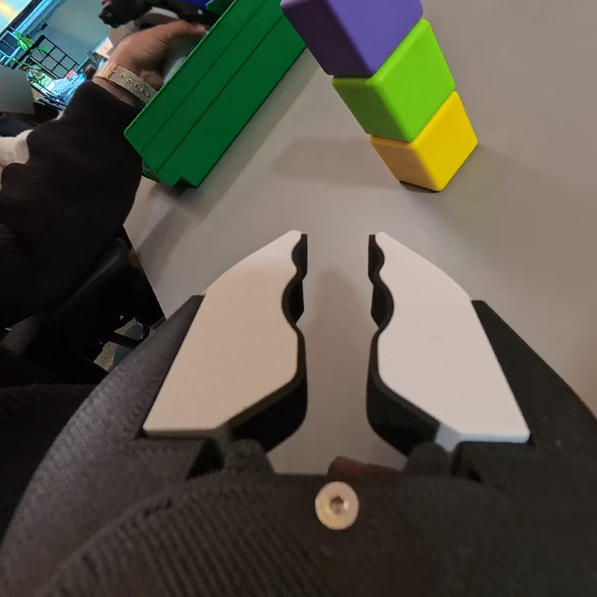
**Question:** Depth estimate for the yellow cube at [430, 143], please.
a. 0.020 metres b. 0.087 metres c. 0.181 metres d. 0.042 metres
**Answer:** c.

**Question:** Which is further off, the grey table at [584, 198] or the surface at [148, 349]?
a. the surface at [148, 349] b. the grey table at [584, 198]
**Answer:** b.

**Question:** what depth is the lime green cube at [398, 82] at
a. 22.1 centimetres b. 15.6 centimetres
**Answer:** b.

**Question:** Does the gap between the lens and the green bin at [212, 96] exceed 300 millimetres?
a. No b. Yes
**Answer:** b.

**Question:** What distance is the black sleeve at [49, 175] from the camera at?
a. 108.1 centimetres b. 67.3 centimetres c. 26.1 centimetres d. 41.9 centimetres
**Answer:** d.

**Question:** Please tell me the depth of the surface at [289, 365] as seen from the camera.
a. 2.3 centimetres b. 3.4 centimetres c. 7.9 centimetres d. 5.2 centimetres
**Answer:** c.

